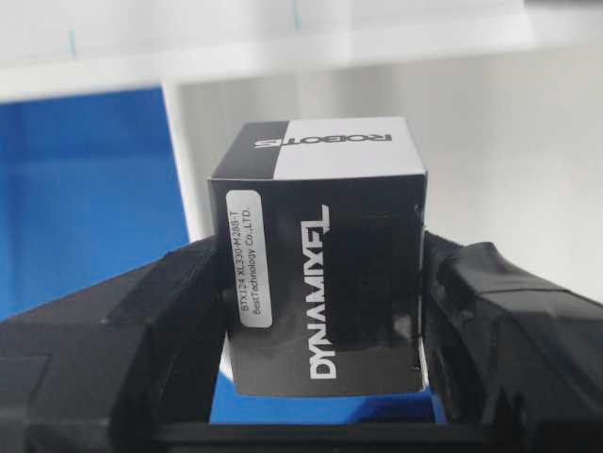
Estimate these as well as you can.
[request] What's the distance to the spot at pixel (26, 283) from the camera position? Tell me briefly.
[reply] 417 mm from the camera.
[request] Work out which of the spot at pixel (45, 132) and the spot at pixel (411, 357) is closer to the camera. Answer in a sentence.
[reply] It looks like the spot at pixel (411, 357) is nearer.
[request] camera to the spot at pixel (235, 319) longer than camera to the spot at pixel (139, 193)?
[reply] no
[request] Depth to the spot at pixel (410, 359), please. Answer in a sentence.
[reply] It's roughly 140 mm from the lens.
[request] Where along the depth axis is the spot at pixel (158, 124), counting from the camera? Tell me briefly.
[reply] Roughly 370 mm from the viewpoint.
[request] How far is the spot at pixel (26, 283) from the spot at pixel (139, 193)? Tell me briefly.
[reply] Somewhere around 107 mm.
